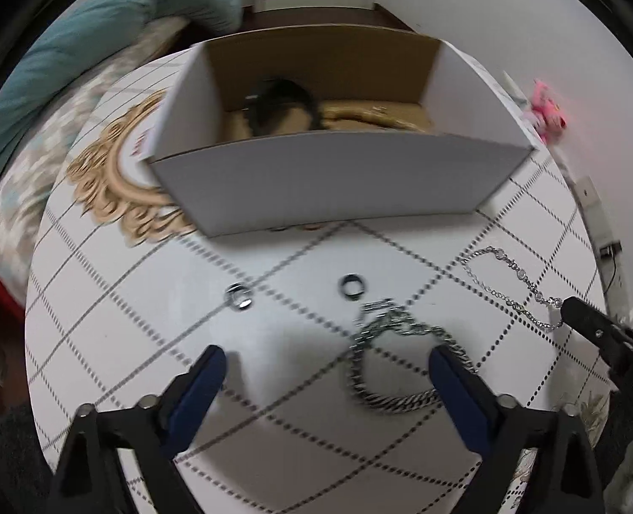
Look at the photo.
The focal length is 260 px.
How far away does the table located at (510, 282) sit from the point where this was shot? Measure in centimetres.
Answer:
roughly 13.7 cm
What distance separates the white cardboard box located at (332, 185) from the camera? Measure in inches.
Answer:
roughly 4.5 in
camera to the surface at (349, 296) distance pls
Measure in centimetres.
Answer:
roughly 13.2 cm
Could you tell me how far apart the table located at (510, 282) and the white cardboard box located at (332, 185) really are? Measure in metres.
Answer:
roughly 0.132 m
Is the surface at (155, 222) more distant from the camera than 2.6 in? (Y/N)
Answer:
Y
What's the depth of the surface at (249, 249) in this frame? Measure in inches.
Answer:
roughly 5.6 in
